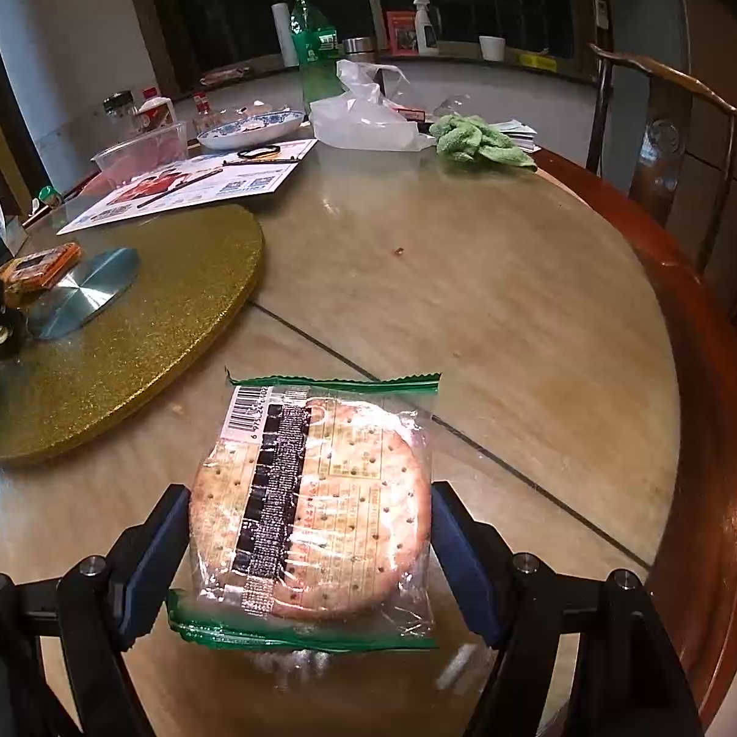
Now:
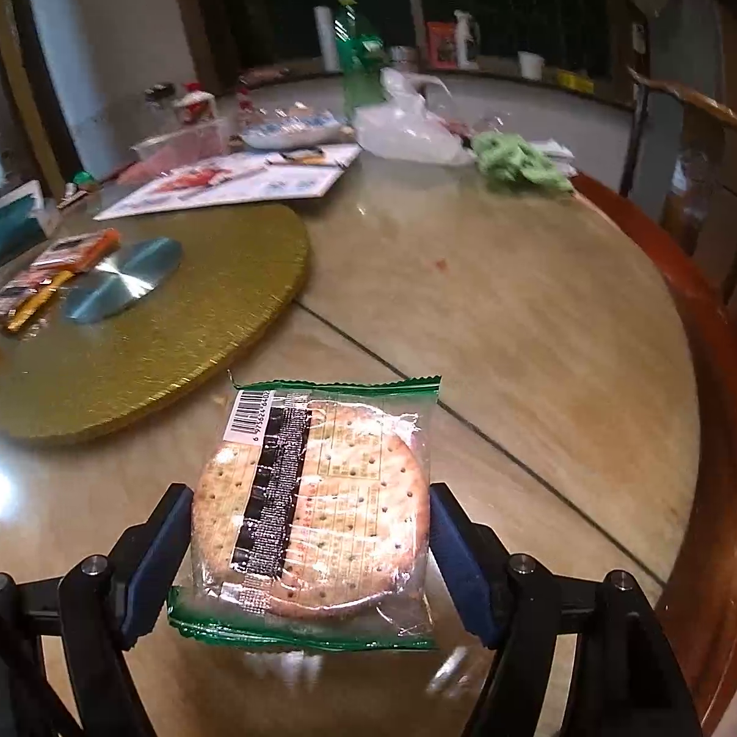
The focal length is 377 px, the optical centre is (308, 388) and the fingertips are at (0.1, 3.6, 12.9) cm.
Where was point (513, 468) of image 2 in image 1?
[480, 459]
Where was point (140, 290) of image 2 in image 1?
[101, 303]
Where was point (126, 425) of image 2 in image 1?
[88, 440]
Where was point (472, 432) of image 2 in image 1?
[435, 424]
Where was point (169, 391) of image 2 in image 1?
[127, 402]
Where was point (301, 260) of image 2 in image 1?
[256, 259]
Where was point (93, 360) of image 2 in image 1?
[57, 376]
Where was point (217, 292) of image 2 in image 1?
[174, 298]
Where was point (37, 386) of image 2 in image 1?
[6, 406]
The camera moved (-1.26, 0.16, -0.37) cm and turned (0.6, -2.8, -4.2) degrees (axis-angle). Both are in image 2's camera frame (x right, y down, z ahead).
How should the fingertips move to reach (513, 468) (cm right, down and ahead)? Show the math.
In image 1: (480, 459)
Lens distortion: too large to triangulate
Estimated depth ≈ 14.8 cm
Right of the camera ≈ 9.2 cm
Down from the camera ≈ 3.6 cm
From the fingertips = (right, down, depth) − fingertips = (9.2, 3.6, 14.8) − (0.1, 3.6, 12.9) = (9.1, 0.0, 1.9) cm
Between the fingers? no
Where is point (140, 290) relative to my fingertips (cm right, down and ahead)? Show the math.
In image 1: (101, 303)
Lens distortion: too large to triangulate
Estimated depth ≈ 25.9 cm
Right of the camera ≈ -12.8 cm
Down from the camera ≈ -7.4 cm
From the fingertips = (right, down, depth) − fingertips = (-12.8, -7.4, 25.9) − (0.1, 3.6, 12.9) = (-12.9, -11.0, 13.0) cm
Between the fingers? no
